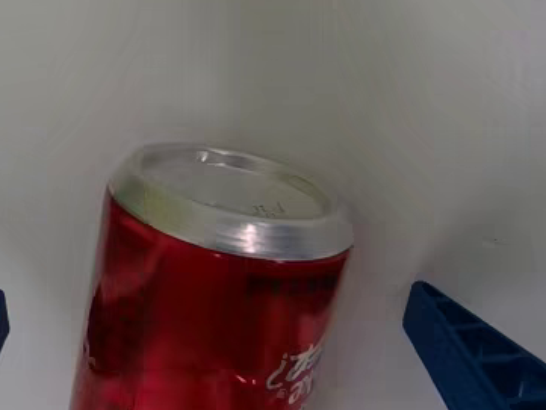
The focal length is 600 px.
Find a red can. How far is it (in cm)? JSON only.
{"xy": [209, 385], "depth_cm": 10.9}
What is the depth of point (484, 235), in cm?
13.4
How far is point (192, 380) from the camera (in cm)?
10.9
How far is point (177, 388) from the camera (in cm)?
11.0
